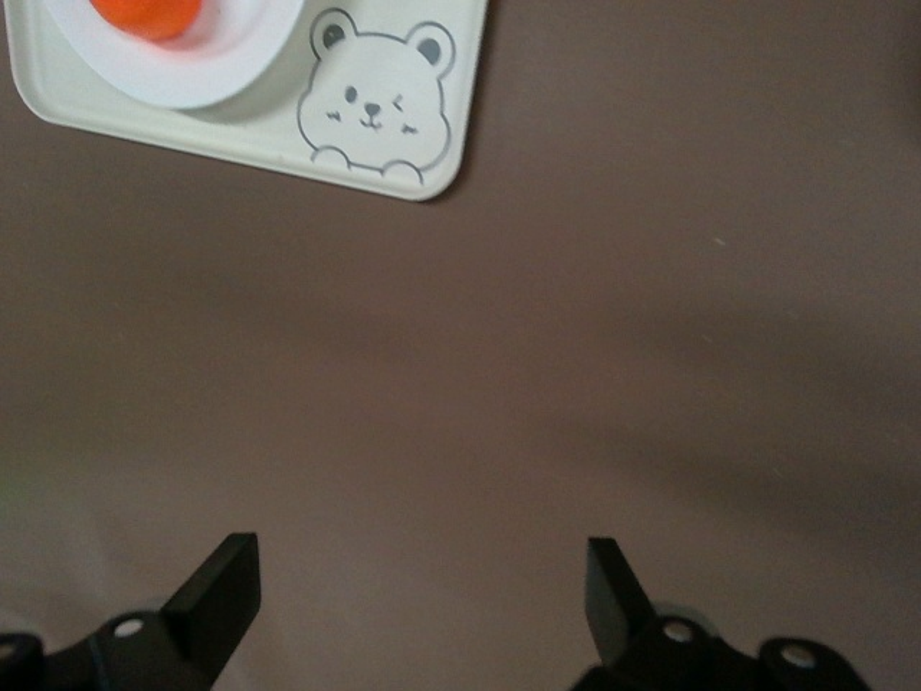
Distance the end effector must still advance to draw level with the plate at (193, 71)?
28.1 cm

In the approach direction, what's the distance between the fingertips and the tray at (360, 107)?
24.9 cm

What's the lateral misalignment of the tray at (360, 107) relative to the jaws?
Left by 5.9 cm

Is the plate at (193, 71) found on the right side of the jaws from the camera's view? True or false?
False

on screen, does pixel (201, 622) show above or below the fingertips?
Below

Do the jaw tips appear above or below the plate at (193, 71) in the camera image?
Below

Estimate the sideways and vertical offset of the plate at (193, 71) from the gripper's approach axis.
Left by 18.9 cm, then up by 23.6 cm

